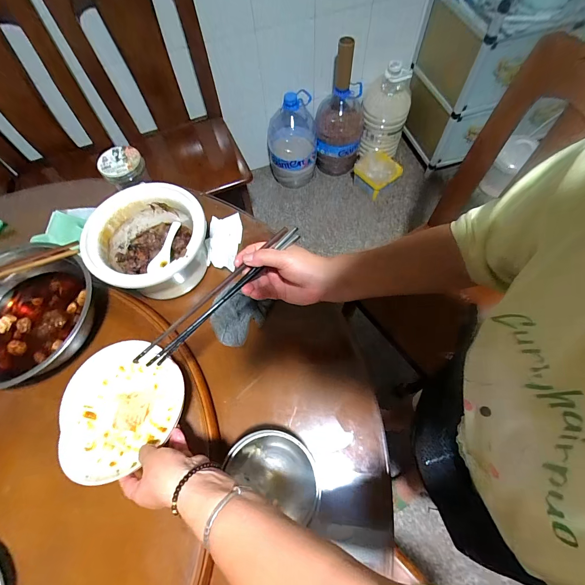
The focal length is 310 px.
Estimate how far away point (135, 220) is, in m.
0.526
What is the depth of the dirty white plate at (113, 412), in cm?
44.8
